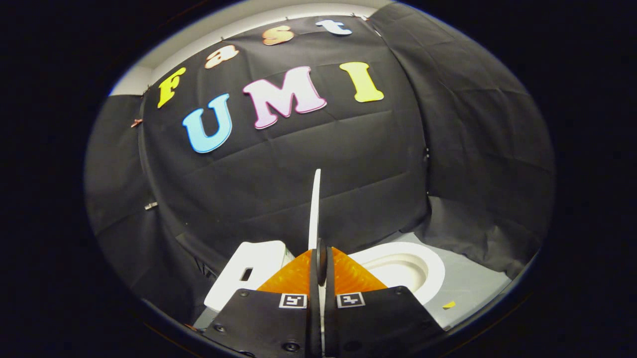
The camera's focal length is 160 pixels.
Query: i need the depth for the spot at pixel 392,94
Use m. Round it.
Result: About 0.67 m
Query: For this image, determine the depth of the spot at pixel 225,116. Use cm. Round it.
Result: About 62 cm
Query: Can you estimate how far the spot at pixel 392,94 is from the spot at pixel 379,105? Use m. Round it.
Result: About 0.12 m
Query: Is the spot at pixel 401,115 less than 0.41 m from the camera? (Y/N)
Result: N
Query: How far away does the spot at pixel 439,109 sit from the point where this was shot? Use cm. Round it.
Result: About 63 cm
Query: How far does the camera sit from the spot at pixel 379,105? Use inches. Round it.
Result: About 27 in
